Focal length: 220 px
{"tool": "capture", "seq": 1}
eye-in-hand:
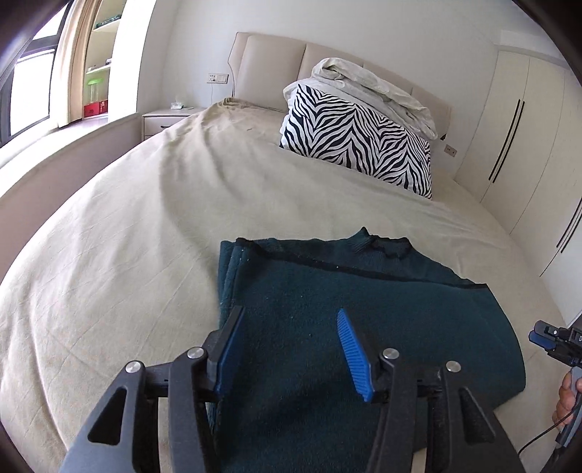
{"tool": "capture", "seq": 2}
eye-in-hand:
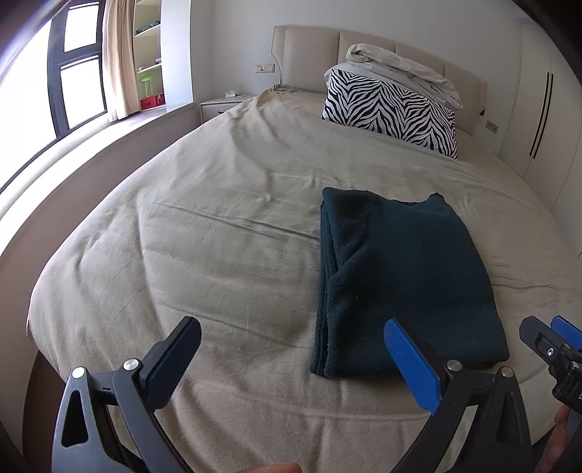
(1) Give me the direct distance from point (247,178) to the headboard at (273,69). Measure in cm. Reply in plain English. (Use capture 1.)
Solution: It comes to 139.8 cm.
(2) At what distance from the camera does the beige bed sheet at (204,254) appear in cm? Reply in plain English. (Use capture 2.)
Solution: It's roughly 24.5 cm from the lens.
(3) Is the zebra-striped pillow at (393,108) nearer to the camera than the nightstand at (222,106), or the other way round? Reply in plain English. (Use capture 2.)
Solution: The zebra-striped pillow is nearer the lens.
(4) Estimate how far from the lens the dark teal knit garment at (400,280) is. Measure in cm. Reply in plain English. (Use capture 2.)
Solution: The dark teal knit garment at (400,280) sits about 22.7 cm away.
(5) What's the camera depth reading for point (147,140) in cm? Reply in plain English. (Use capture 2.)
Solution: It's 108.7 cm away.
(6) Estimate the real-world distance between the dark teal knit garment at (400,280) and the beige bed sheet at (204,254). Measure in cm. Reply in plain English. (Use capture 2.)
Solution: Roughly 22.5 cm in a straight line.
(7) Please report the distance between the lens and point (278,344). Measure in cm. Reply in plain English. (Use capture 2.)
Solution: Its depth is about 19.6 cm.
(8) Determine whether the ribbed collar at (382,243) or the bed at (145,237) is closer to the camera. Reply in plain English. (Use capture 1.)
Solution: The bed sits closer.
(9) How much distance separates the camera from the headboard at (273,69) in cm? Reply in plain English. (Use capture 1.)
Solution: It's roughly 119.6 cm from the lens.
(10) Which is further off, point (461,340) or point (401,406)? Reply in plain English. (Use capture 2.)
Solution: point (461,340)
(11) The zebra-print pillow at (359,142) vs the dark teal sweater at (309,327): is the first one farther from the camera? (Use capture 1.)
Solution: yes
